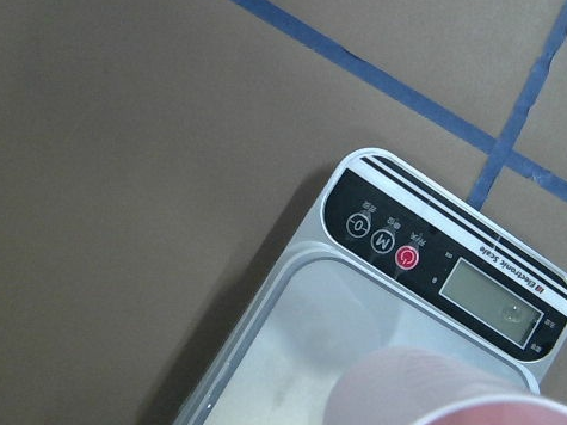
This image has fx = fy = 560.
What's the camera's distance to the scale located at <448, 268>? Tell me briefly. Around 27.3 centimetres.
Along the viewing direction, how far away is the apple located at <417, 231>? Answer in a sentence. I can't tell, because I don't see any apple.
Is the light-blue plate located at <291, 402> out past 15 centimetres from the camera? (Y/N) The camera can't see the light-blue plate from here.
